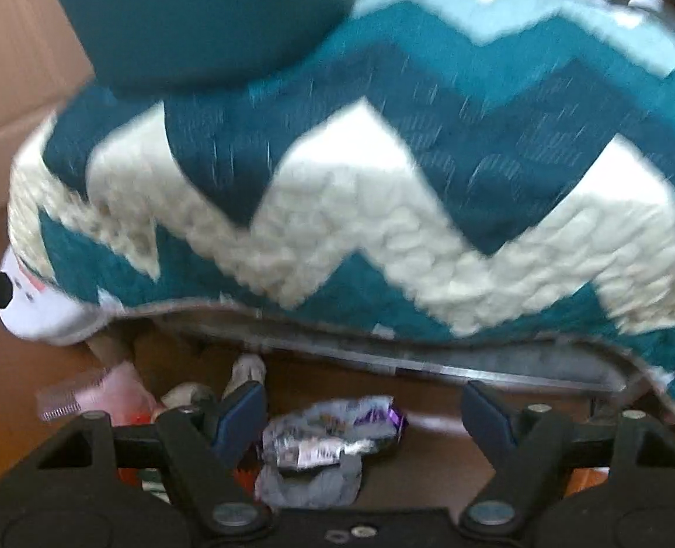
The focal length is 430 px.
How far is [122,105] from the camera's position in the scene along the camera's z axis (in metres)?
0.30

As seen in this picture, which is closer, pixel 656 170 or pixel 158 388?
pixel 656 170

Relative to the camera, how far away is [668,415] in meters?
0.42

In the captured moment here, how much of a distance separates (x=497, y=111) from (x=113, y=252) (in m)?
0.34

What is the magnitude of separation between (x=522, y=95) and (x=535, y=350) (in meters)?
0.28

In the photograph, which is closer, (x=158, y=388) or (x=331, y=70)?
(x=331, y=70)

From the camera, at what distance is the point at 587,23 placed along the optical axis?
29.4 centimetres

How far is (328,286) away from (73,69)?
76.0 cm

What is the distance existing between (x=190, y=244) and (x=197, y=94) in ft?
0.36

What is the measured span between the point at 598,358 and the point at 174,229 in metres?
0.42

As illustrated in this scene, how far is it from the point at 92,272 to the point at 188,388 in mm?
215

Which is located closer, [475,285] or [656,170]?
[656,170]

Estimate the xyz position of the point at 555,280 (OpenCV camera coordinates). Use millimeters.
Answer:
(131, 3, 239)

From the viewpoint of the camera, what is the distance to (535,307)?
26.5 centimetres

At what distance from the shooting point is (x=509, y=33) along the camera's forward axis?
287 mm

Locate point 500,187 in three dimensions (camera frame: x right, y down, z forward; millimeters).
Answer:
(81, -44, 204)

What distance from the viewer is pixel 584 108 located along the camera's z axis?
0.720 feet

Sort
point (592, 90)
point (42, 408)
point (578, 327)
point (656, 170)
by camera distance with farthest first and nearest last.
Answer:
point (42, 408)
point (578, 327)
point (592, 90)
point (656, 170)

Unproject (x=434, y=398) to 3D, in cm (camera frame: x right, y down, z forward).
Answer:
(12.2, 15.9, 52.8)

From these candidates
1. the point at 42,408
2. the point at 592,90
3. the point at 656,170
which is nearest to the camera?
the point at 656,170

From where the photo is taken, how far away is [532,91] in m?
0.23

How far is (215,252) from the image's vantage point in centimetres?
30.7

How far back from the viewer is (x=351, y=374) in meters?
0.56
